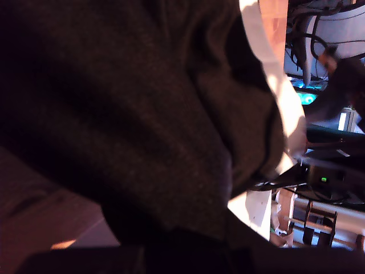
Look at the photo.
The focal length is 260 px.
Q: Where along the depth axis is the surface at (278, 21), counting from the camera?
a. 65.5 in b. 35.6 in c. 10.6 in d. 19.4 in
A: d
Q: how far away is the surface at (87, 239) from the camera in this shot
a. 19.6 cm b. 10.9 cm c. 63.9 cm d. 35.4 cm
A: a
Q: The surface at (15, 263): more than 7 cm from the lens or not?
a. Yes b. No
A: a
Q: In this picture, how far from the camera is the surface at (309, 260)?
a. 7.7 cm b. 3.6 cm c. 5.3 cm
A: c
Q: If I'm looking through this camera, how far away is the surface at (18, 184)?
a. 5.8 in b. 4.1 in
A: a
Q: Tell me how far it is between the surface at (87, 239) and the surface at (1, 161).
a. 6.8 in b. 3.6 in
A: b
